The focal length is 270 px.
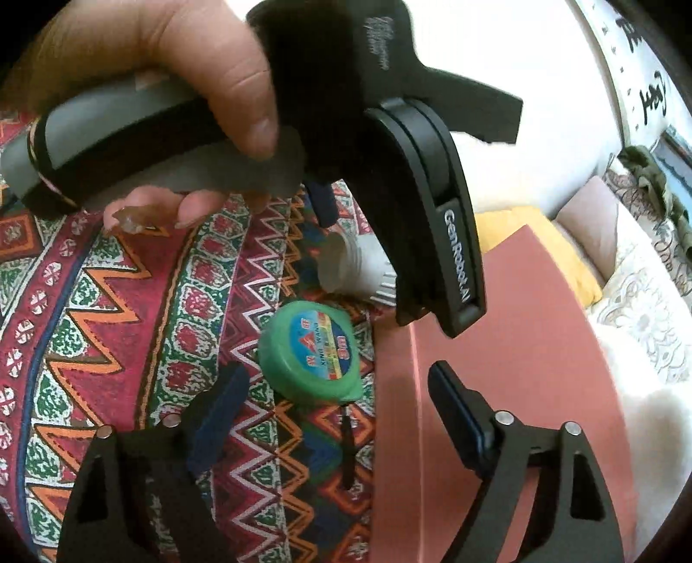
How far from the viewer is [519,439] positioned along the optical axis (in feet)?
0.18

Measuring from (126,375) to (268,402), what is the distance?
65mm

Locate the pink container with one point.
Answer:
(540, 325)

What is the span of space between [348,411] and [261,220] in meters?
0.14

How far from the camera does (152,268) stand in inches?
4.22

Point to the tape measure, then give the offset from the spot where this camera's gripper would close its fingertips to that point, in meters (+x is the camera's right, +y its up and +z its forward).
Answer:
[312, 351], offset (-0.015, 0.009, -0.005)

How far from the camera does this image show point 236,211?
0.17 m

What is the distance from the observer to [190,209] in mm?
82

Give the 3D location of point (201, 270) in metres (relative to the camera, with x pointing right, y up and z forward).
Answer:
(-0.073, 0.012, 0.126)

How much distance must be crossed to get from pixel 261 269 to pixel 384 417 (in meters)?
0.11

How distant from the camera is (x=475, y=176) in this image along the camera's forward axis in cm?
61.6

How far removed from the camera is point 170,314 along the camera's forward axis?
0.10m

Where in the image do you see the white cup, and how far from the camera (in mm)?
[355, 269], 157 mm

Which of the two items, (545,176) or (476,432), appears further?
(545,176)

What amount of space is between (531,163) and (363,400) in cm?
82.6

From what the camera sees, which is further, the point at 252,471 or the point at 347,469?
the point at 347,469

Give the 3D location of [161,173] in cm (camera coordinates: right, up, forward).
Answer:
(-6.2, 4.1, 7.0)

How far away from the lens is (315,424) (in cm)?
12.0

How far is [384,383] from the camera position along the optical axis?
0.487ft

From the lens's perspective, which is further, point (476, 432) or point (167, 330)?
point (167, 330)
